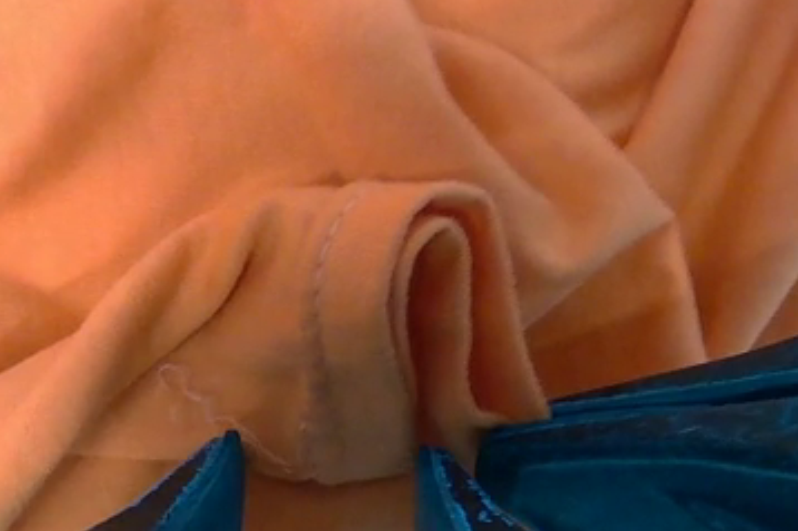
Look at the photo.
Prompt: For the orange cloth at (85, 146), what's the left/right correction for the gripper, in mm? No need to be exact.
Response: 44 left

Prompt: Question for the scene: gripper goes 90 millimetres ahead in its facing direction — is the orange cloth at (85, 146) still beyond it?
Response: No

